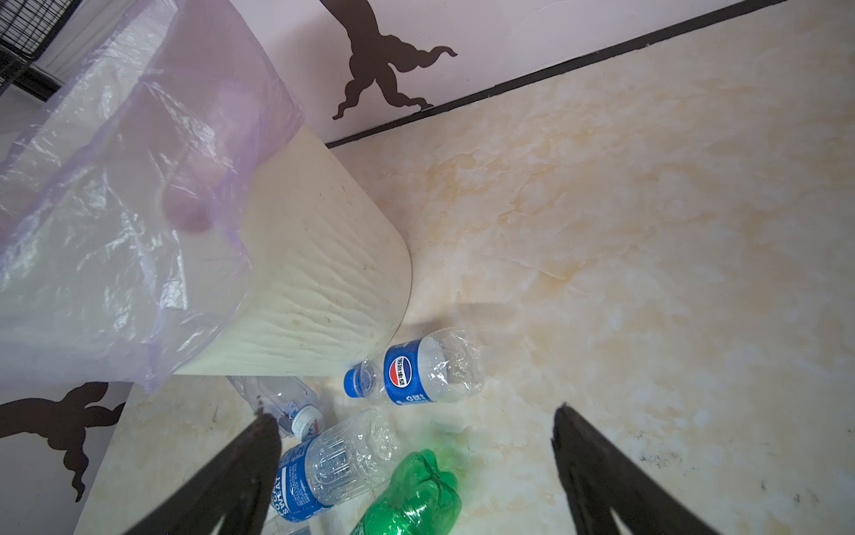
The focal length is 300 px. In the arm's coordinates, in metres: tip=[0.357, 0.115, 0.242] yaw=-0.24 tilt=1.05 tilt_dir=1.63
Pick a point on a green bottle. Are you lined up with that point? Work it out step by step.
Green bottle: at (417, 508)
Where the gripper would land if lowered vertically: (525, 428)
Error right in the picture: about -0.085 m
Error up in the picture: about -0.052 m
Picture right, in the arm's axes = (cos(yaw), sin(yaw)) = (cos(-0.24), sin(-0.24)) = (0.971, -0.238)
Picture up, in the arm's axes = (-sin(yaw), cos(yaw)) = (0.238, 0.971)
Move = error right * picture right + error up * picture up = -0.085 * (0.971, -0.238) + (-0.052) * (0.238, 0.971) = (-0.095, -0.030) m
Goal = tip + move = (0.357, 0.115) + (-0.095, -0.030) = (0.262, 0.085) m
Distance to move = sqrt((-0.095)^2 + (-0.030)^2) = 0.100 m
Lined up (within 0.02 m)? 0.100 >= 0.02, so no
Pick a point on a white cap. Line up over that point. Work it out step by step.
White cap: at (307, 424)
Where the gripper would land if lowered vertically: (525, 428)
Error right in the picture: about -0.229 m
Error up in the picture: about 0.007 m
Picture right, in the arm's axes = (cos(yaw), sin(yaw)) = (cos(-0.24), sin(-0.24)) = (0.971, -0.238)
Picture up, in the arm's axes = (-sin(yaw), cos(yaw)) = (0.238, 0.971)
Move = error right * picture right + error up * picture up = -0.229 * (0.971, -0.238) + 0.007 * (0.238, 0.971) = (-0.221, 0.061) m
Goal = tip + move = (0.357, 0.115) + (-0.221, 0.061) = (0.136, 0.176) m
Distance to move = sqrt((-0.221)^2 + 0.061^2) = 0.229 m
Lined up before moving (within 0.02 m)? 0.229 >= 0.02, so no
